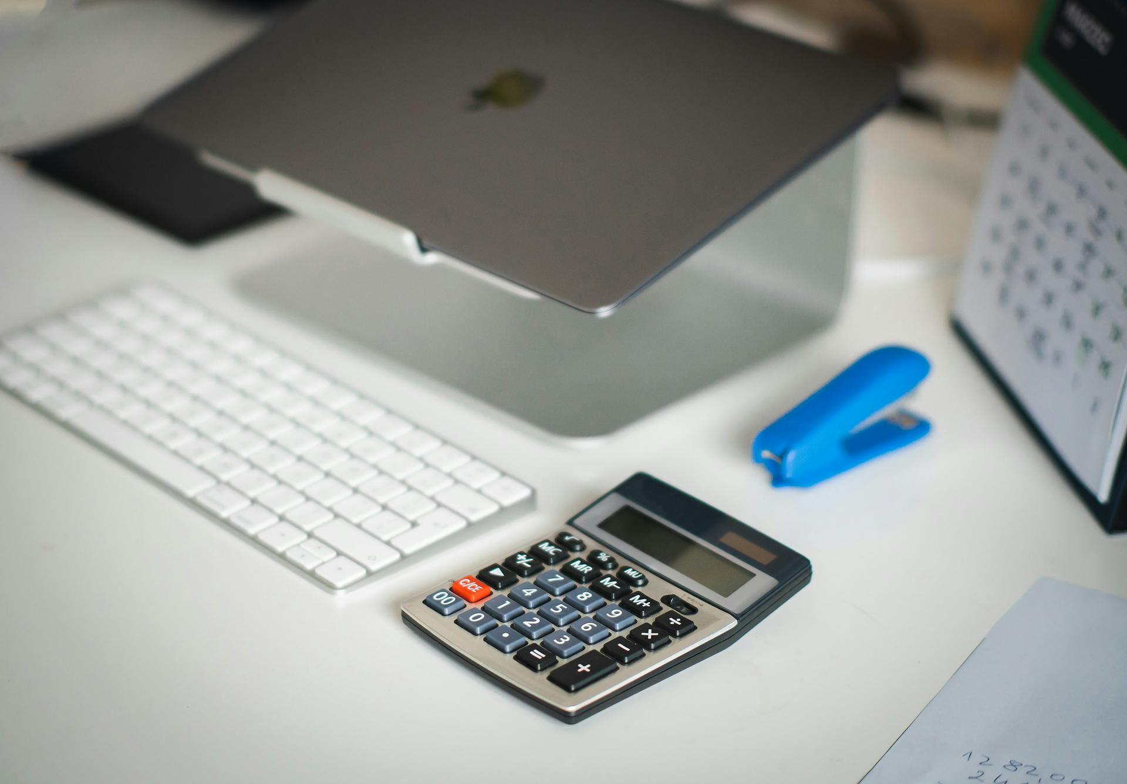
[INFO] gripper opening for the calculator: 3.4 inches
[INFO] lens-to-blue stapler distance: 34.0 inches
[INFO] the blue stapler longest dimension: 3.9 inches
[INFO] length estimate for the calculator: 6.7 inches
